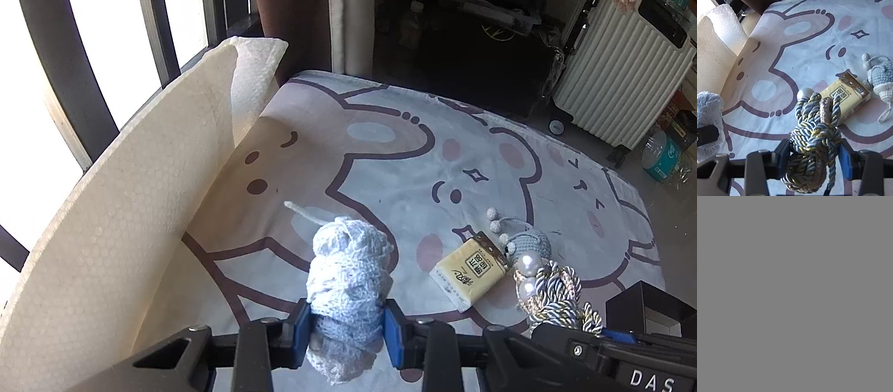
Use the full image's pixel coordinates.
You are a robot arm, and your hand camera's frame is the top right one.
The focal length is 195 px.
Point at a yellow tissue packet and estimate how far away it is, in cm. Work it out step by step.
Pixel: (847, 98)
Edges: (833, 81), (857, 109)
Apparent span = √((857 - 833)² + (109 - 81)²) = 37 px
Physical span ≈ 5.7 cm
Distance = focal length · physical span / apparent span = 195 · 5.7 / 37 = 30.0 cm
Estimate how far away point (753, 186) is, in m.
0.062
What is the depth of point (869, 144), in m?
0.265
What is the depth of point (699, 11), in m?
0.468
